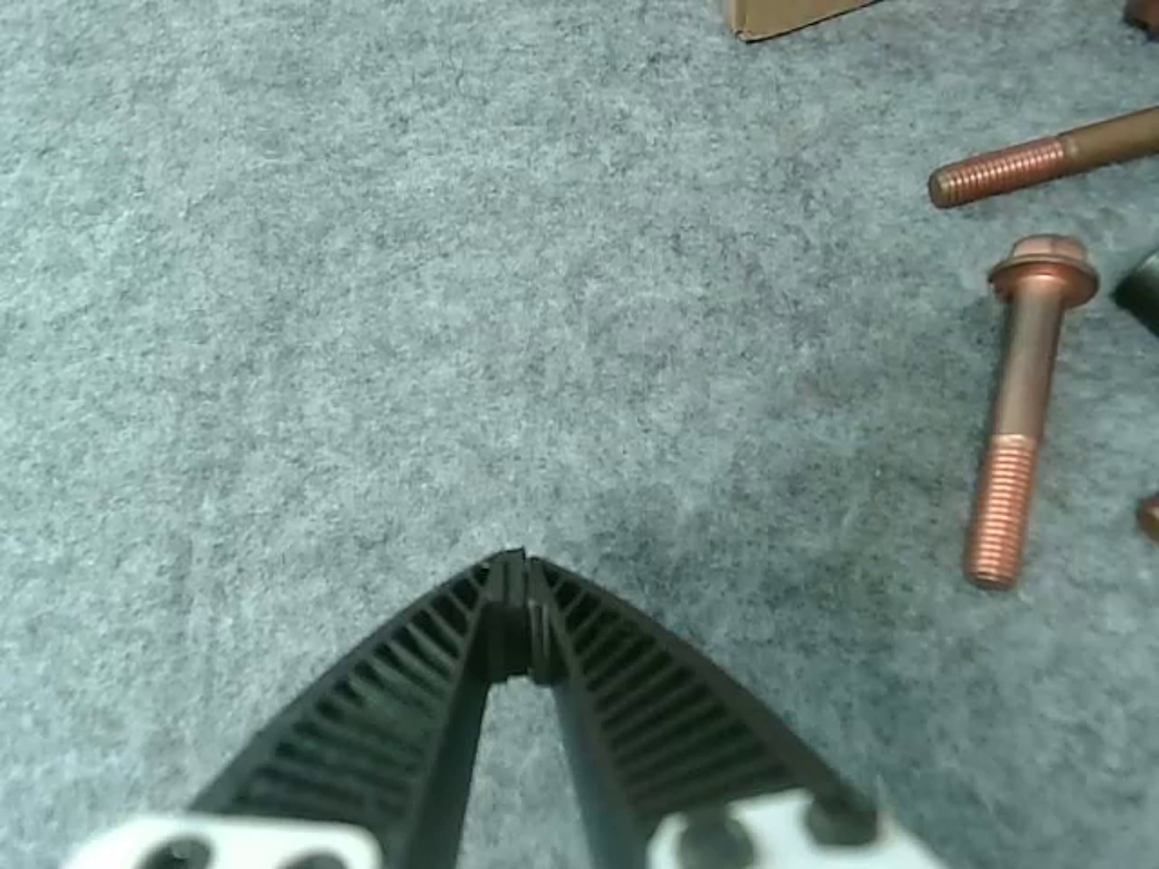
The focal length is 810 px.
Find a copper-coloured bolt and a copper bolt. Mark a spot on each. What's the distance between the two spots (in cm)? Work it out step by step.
Copper-coloured bolt: pixel (1044, 279), depth ≈ 17.0 cm
Copper bolt: pixel (1129, 136), depth ≈ 18.6 cm
Difference across the image ≈ 4.6 cm
Depth difference = 18.6 - 17.0 = 1.6 cm
Straight-line distance = √(difference across the image² + depth difference²) = √(4.6² + 1.6²) = 4.9 cm
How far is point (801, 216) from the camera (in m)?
0.198
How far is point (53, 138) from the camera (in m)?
0.234
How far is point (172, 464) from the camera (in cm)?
18.9
